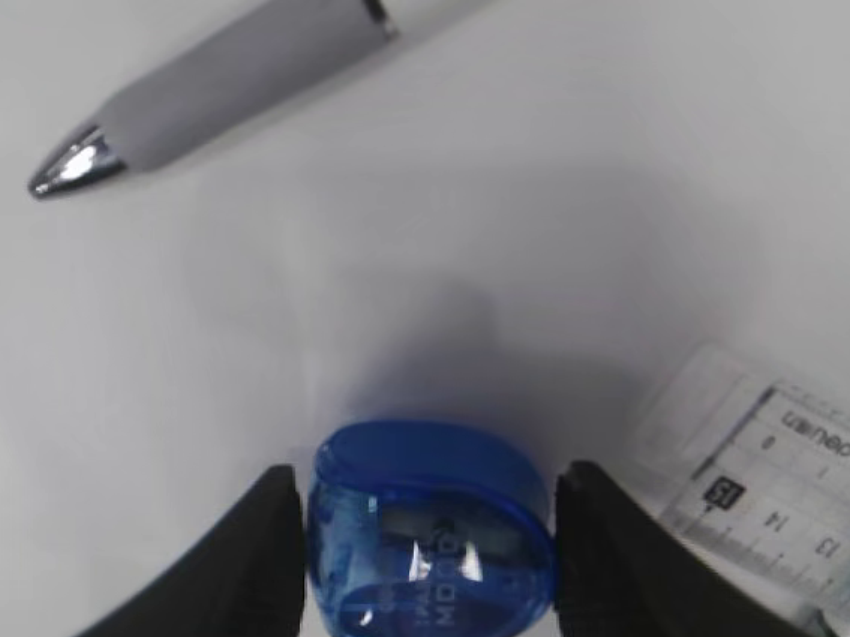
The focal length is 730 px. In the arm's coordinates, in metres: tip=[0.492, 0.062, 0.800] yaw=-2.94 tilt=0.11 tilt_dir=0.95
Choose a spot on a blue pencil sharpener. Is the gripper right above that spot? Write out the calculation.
Blue pencil sharpener: at (432, 546)
Spot straight below the gripper: (426, 486)
Offset right in the image ≈ 0.002 m
Offset up in the image ≈ 0.000 m
Image right, in the arm's axes = (cos(yaw), sin(yaw)) = (cos(-2.94), sin(-2.94)) = (-0.980, -0.200)
Image up, in the arm's axes = (-sin(yaw), cos(yaw)) = (0.200, -0.980)
Move = offset right * image right + offset up * image up = 0.002 * (-0.980, -0.200) + 0.000 * (0.200, -0.980) = (-0.002, 0.000) m
New position = tip + move = (0.492, 0.062) + (-0.002, 0.000) = (0.490, 0.062) m
Length of the move = sqrt((-0.002)^2 + 0.000^2) = 0.002 m
Lined up (within 0.02 m)? 0.002 < 0.02, so yes
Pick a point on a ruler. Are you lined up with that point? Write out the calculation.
Ruler: at (792, 487)
Spot straight below the gripper: (426, 486)
Offset right in the image ≈ 0.055 m
Offset up in the image ≈ 0.006 m
Image right, in the arm's axes = (cos(yaw), sin(yaw)) = (cos(-2.94), sin(-2.94)) = (-0.980, -0.200)
Image up, in the arm's axes = (-sin(yaw), cos(yaw)) = (0.200, -0.980)
Move = offset right * image right + offset up * image up = 0.055 * (-0.980, -0.200) + 0.006 * (0.200, -0.980) = (-0.053, -0.017) m
New position = tip + move = (0.492, 0.062) + (-0.053, -0.017) = (0.439, 0.045) m
Length of the move = sqrt((-0.053)^2 + (-0.017)^2) = 0.056 m
Lined up (within 0.02 m)? 0.056 >= 0.02, so no
